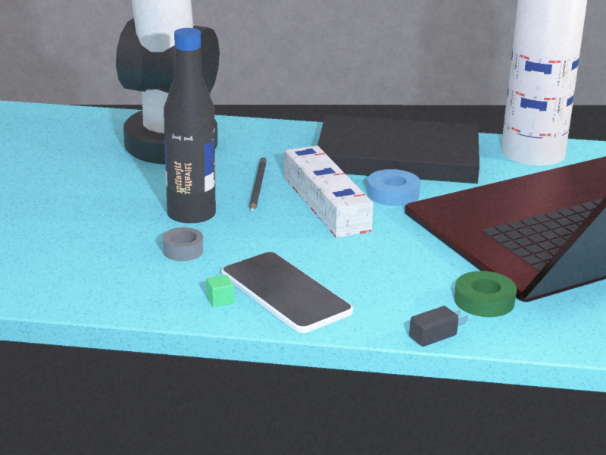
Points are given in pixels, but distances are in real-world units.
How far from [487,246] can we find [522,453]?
129.4 cm

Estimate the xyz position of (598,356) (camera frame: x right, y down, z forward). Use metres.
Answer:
(0.299, 0.131, 1.202)

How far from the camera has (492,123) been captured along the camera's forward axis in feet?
13.645

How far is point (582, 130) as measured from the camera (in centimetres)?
412.5

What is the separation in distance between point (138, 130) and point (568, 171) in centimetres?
57.4

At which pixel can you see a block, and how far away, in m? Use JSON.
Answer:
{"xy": [220, 290], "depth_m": 1.260}

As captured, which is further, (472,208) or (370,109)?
(370,109)

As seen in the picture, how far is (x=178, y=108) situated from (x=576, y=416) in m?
1.613

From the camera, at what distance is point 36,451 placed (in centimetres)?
252.2

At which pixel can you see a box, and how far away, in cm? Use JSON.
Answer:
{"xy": [402, 147], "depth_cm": 158.4}

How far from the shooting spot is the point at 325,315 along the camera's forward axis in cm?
124.3

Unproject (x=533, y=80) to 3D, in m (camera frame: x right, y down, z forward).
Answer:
(0.302, -0.192, 1.554)

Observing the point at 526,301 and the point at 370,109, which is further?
the point at 370,109

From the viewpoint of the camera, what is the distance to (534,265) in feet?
4.388

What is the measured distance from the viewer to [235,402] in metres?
2.692

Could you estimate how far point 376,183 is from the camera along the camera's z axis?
1502mm

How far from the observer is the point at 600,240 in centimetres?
121.7

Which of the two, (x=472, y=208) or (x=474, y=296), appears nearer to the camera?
(x=474, y=296)

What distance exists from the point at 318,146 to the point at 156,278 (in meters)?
0.333
